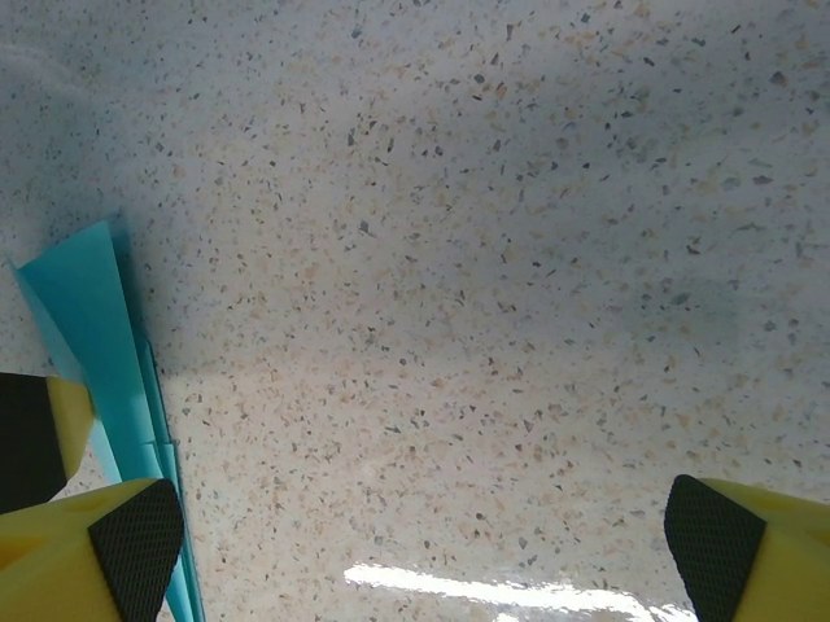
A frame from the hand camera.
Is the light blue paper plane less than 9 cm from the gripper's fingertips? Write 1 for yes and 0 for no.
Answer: 0
